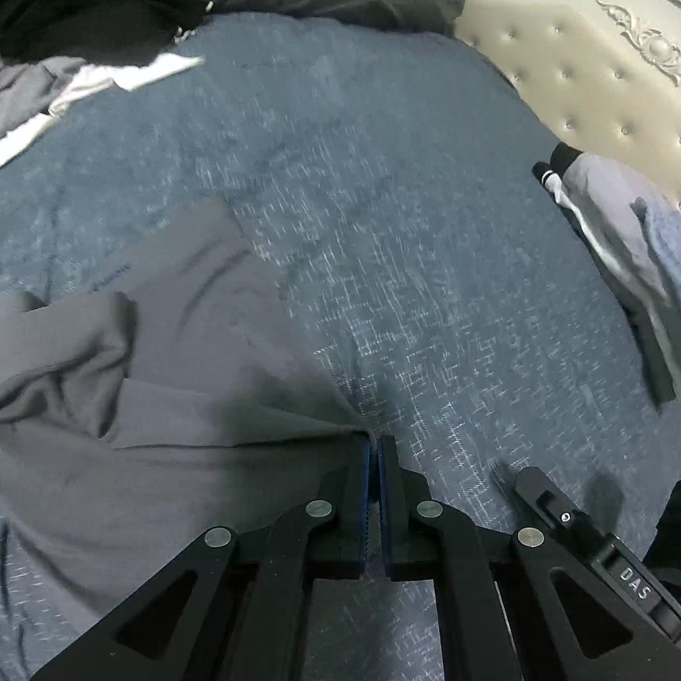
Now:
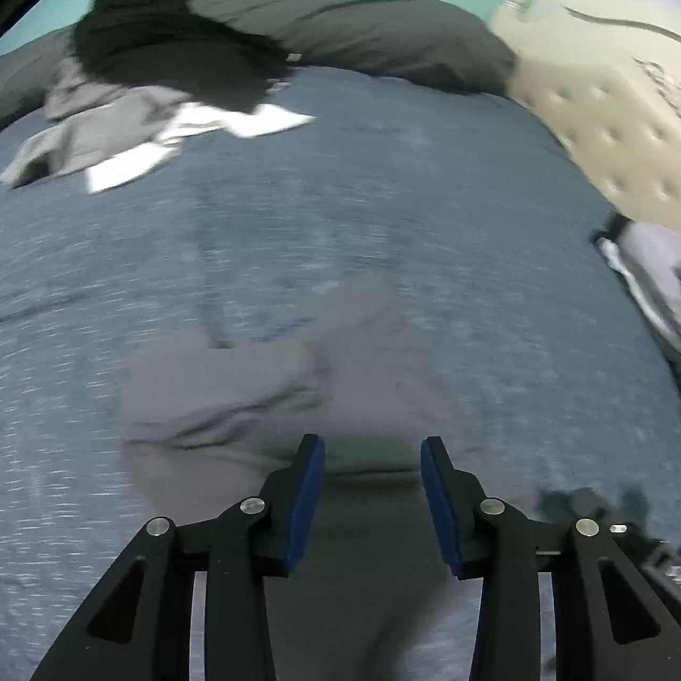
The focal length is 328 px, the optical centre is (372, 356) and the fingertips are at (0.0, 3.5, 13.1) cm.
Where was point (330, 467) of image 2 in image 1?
[133, 438]
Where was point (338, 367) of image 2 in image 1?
[148, 318]
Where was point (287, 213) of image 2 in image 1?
[145, 157]
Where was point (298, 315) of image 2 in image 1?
[119, 264]
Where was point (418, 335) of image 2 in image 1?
[264, 272]
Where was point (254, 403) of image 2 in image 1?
[53, 368]
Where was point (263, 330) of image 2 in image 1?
[86, 287]
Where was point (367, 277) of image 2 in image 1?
[199, 206]
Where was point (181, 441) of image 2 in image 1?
out of view
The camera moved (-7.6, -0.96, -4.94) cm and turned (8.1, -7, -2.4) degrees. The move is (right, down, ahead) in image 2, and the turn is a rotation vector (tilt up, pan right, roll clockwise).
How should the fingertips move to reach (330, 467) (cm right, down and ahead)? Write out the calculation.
In image 1: (133, 438)
Lens distortion: too large to triangulate
Depth by eye ≈ 18.4 cm
Right of the camera ≈ -2.5 cm
Down from the camera ≈ 6.5 cm
Offset = (right, down, depth) - fingertips = (-2.5, 6.5, 18.4) - (0.0, 3.5, 13.1) = (-2.5, 3.0, 5.3) cm
If I closed now, would that point be between the fingertips? no
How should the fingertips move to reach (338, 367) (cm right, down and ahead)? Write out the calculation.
In image 1: (148, 318)
Lens distortion: too large to triangulate
Depth by eye ≈ 21.6 cm
Right of the camera = (x - centre x) · depth / focal length = (338 - 372) · 21.6 / 328 = -2.2 cm
Down from the camera = (y - centre y) · depth / focal length = (367 - 356) · 21.6 / 328 = 0.7 cm
Offset = (right, down, depth) - fingertips = (-2.2, 0.7, 21.6) - (0.0, 3.5, 13.1) = (-2.2, -2.8, 8.5) cm
If I closed now, would that point be between the fingertips? no
